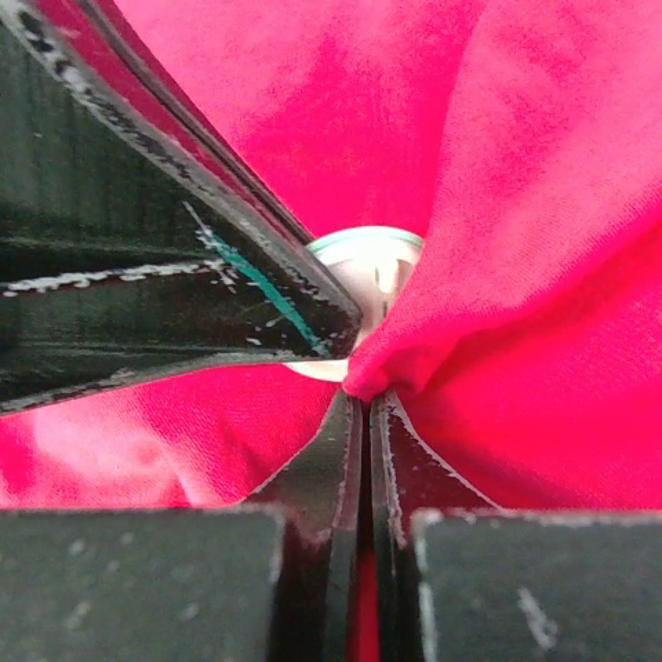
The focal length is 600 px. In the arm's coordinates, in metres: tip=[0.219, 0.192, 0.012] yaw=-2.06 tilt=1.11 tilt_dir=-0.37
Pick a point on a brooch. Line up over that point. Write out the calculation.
Brooch: pixel (366, 257)
Going straight down, the gripper lands at: (368, 400)
Error right in the image ≈ 0.008 m
Error up in the image ≈ 0.026 m
Image right, in the arm's axes = (cos(yaw), sin(yaw)) = (cos(-2.06), sin(-2.06)) = (-0.470, -0.883)
Image up, in the arm's axes = (-sin(yaw), cos(yaw)) = (0.883, -0.470)
Move = error right × image right + error up × image up = 0.008 × (-0.470, -0.883) + 0.026 × (0.883, -0.470) = (0.019, -0.019) m
Target = tip + move = (0.219, 0.192) + (0.019, -0.019) = (0.238, 0.173) m
Distance to move = √(0.019² + (-0.019)²) = 0.027 m
Already lined up (within 0.02 m)? 0.027 ≥ 0.02, so no
